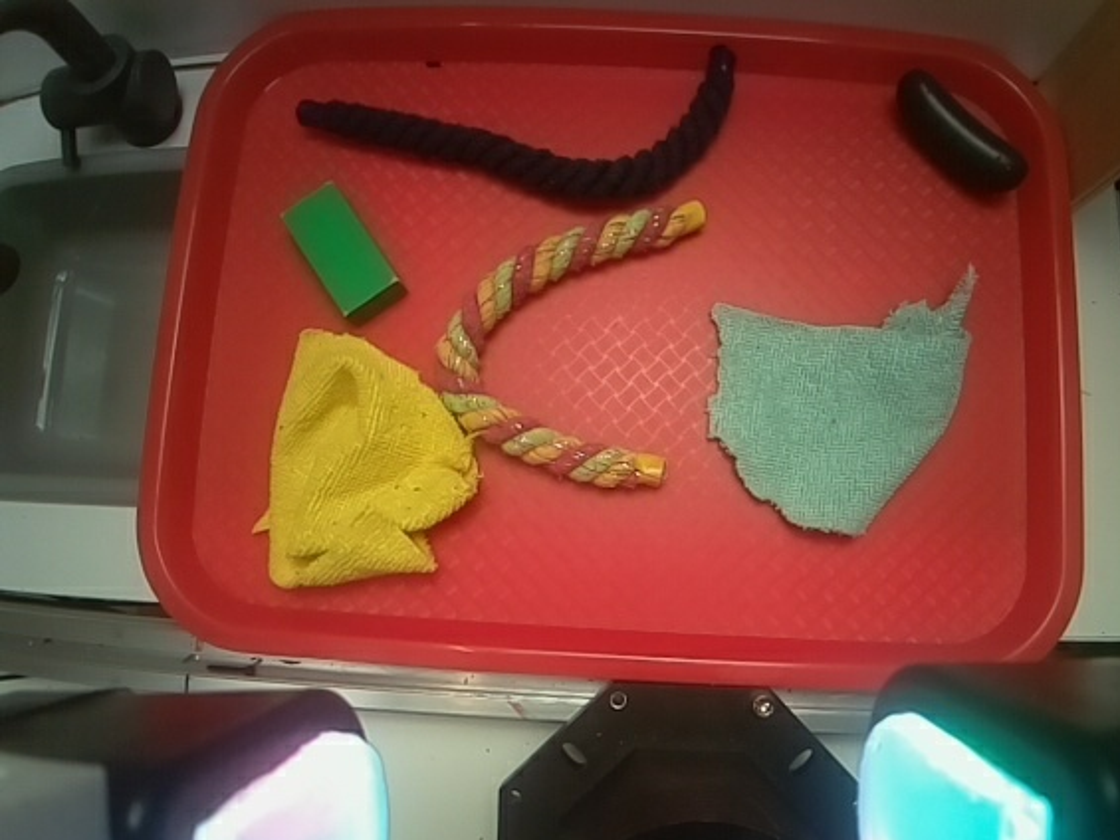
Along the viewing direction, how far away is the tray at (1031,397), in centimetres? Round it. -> I'd estimate 28 centimetres.
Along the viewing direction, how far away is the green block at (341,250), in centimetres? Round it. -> I'd estimate 29 centimetres.
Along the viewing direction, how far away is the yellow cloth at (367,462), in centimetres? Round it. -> I'd estimate 27 centimetres.
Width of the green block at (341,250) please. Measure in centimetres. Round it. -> Something like 3 centimetres.
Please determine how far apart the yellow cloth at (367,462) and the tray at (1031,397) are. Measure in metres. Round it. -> About 0.29 metres.
